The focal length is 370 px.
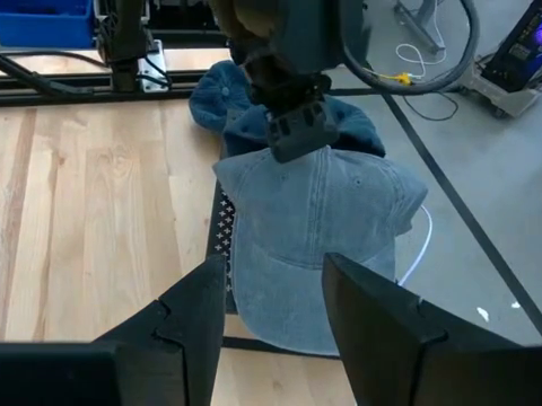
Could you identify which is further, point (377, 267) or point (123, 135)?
point (123, 135)

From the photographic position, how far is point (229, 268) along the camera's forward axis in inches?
15.99

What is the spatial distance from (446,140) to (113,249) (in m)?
2.17

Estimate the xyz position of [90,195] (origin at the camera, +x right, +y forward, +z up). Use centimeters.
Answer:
(-30.4, 59.0, 1.2)

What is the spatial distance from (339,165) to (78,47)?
2320 millimetres

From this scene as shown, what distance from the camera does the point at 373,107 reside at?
2.31 m

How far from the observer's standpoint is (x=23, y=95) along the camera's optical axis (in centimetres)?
67.8

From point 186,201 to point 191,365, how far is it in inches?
22.67

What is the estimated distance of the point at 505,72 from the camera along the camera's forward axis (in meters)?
2.36

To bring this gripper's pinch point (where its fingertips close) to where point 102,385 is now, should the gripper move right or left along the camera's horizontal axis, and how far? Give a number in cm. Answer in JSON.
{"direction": "left", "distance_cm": 1.7}

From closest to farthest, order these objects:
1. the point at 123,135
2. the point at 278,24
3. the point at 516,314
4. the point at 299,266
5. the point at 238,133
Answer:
the point at 278,24
the point at 299,266
the point at 238,133
the point at 123,135
the point at 516,314

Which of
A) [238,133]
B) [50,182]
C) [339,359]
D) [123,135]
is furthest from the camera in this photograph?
[123,135]

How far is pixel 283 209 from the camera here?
1.110 feet

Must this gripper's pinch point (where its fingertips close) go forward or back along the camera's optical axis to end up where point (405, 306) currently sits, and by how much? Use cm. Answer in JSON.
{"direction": "back", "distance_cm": 3.6}

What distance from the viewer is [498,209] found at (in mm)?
1971

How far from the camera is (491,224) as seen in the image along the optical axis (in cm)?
189.6

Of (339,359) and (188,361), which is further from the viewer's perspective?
(339,359)

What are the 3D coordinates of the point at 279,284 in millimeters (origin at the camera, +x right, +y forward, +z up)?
(7, 349, -78)

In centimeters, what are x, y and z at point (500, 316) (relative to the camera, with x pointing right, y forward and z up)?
(94.3, 158.5, -46.9)

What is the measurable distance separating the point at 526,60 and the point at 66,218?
2.63 m

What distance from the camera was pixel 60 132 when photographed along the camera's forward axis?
66.0cm

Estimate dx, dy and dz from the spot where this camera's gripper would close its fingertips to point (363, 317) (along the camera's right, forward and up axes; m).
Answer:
(0.019, -0.029, -0.005)

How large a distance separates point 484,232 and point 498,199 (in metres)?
0.28

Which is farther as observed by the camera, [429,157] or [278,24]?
[429,157]

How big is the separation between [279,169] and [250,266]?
0.342 feet

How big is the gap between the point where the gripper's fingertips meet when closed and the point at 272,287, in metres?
0.25

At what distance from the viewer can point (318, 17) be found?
22.2 cm
